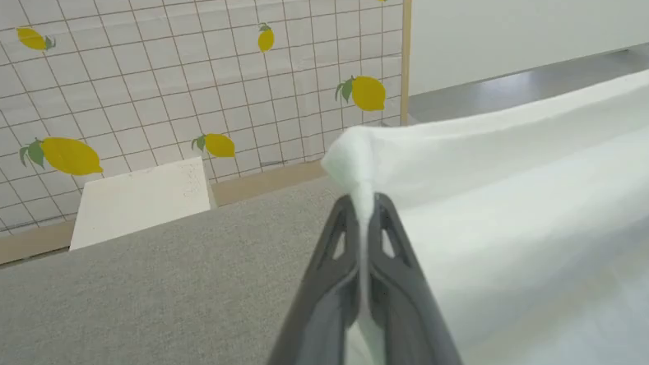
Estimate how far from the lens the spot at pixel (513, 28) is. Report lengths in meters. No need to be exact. 1.14 m
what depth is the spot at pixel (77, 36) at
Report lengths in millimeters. 658 mm
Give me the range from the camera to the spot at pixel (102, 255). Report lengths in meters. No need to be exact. 0.33 m
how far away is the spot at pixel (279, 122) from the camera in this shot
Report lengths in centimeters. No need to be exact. 86 cm
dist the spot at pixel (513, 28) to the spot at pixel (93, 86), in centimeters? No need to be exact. 109 cm
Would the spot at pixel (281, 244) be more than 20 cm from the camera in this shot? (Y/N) Y
